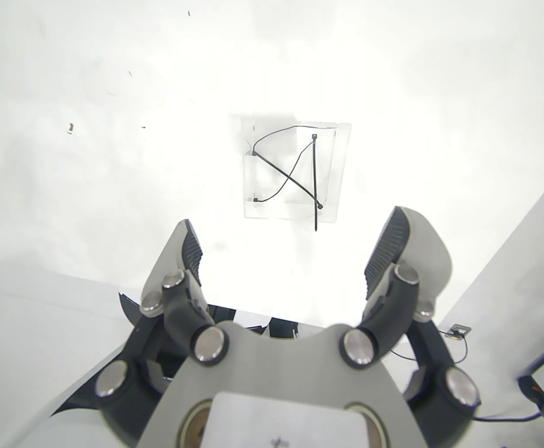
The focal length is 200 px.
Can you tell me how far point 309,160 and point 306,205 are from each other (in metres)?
0.054

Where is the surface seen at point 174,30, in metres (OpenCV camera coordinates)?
(-0.086, -0.172, 0.164)

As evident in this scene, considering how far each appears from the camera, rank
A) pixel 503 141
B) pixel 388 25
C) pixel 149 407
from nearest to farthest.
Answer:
1. pixel 149 407
2. pixel 388 25
3. pixel 503 141

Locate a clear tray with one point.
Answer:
[334,166]

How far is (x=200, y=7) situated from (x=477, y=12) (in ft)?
0.762

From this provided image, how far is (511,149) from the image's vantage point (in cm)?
17.9

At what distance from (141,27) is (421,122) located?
0.275 meters

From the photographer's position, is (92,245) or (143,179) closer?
(143,179)

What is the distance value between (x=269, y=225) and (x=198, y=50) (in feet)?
0.617

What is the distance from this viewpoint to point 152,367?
77 mm

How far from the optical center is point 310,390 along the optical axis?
53 millimetres

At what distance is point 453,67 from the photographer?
6.02 inches

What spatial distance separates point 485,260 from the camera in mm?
240

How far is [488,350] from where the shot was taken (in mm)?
1278

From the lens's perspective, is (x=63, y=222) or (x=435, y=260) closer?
(x=435, y=260)

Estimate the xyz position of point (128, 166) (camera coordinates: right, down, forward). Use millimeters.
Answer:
(-160, -66, 227)

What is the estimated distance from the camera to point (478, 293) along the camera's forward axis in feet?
3.507

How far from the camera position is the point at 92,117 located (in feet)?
0.676
